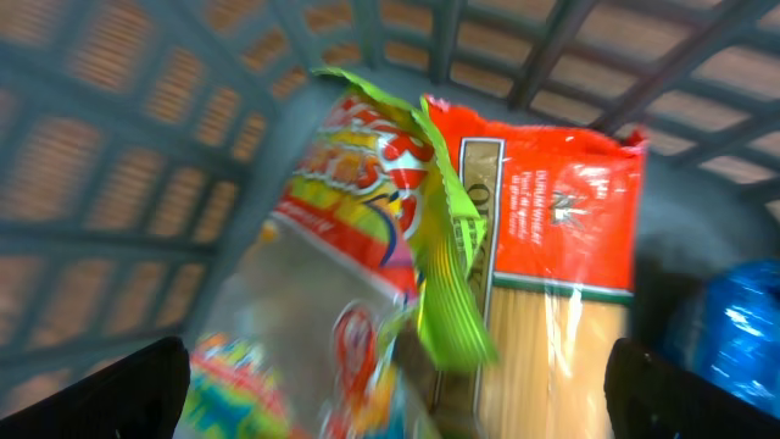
The gripper is lined up with the packet at (551, 177) once it moves 6 cm right and 2 cm up.
Ignoring sideways offset, the packet at (551, 177) is ahead of the fingertips along the gripper's axis by 7 cm.
